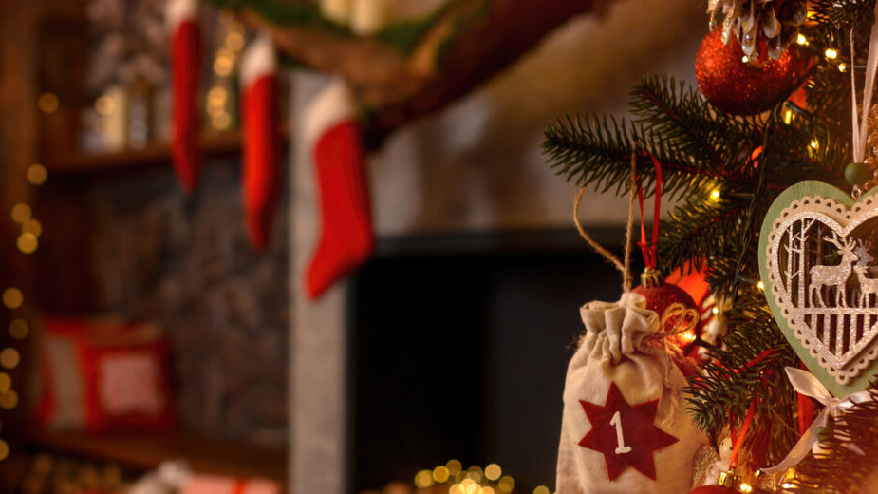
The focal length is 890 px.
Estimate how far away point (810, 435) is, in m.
0.531
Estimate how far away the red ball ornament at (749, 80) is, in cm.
61.6
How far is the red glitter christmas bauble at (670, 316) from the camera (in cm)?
64.2
